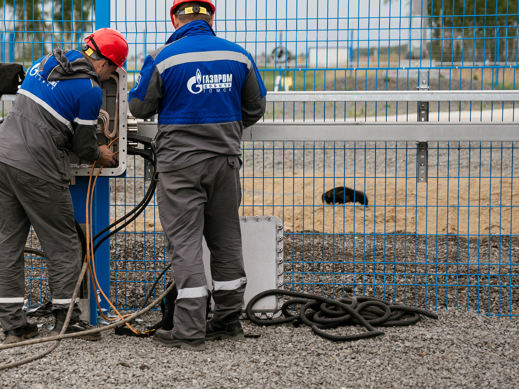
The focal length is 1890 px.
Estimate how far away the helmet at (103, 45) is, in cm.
937.0
